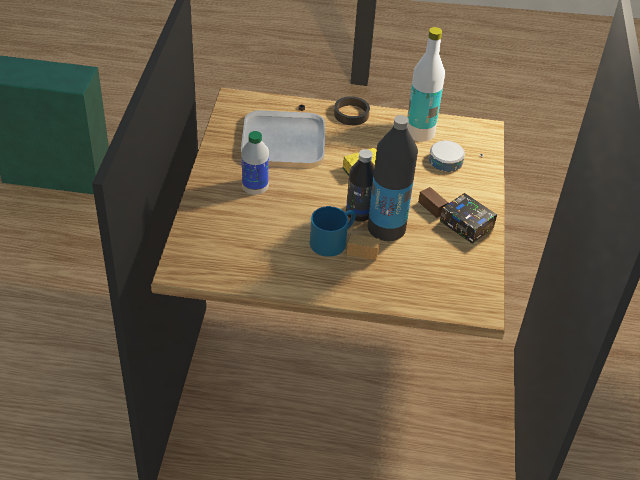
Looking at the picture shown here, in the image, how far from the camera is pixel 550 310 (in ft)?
8.552

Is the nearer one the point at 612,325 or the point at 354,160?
the point at 612,325

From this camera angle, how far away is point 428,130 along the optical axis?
7.953 feet

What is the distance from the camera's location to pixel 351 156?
2.333m

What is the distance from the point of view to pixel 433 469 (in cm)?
282.7

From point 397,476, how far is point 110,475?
82.2 centimetres

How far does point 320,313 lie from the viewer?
205.3 centimetres

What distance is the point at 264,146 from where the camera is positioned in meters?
2.210

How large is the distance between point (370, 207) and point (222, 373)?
3.561 feet

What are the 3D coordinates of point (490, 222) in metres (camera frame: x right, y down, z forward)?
(0.387, -0.040, 2.200)

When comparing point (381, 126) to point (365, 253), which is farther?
point (381, 126)

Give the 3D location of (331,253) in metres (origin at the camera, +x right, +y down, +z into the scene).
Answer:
(0.025, 0.030, 2.136)

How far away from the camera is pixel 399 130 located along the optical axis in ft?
6.561

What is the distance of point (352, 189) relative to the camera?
7.125 ft

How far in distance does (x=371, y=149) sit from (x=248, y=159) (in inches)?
12.88

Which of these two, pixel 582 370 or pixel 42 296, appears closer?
pixel 582 370

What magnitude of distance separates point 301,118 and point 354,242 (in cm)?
49.5

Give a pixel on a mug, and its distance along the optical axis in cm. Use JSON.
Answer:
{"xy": [333, 224], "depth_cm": 217.9}
